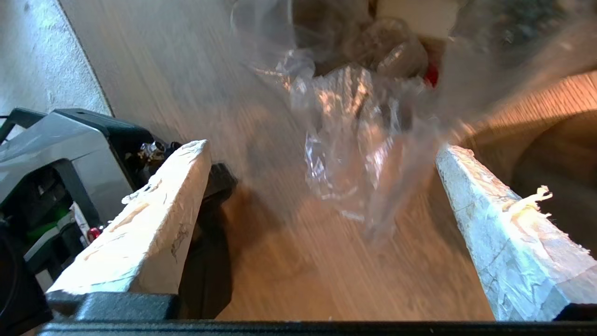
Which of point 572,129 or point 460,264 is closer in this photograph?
point 572,129

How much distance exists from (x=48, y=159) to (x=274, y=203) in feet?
1.26

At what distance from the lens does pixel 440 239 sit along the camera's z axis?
511 millimetres

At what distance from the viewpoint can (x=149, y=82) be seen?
0.71 metres

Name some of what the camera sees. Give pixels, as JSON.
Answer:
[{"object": "bag", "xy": [355, 117]}]

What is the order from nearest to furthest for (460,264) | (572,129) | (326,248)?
(572,129), (460,264), (326,248)

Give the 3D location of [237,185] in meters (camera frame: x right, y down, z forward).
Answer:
(-0.136, 0.037, 0.659)

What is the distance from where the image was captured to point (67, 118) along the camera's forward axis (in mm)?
456

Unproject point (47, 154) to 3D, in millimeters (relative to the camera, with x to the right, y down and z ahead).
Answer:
(-385, -22, 456)

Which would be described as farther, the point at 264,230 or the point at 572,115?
the point at 264,230

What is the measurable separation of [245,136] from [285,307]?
1.244 ft

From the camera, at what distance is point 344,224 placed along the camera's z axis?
57.4cm

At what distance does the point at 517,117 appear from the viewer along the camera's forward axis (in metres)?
0.45

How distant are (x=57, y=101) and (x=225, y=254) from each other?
64.4 cm

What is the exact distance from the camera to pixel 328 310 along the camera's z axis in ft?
2.01

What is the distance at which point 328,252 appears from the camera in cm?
59.6

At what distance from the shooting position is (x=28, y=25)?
82.1 cm

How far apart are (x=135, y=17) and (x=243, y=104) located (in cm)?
35.2
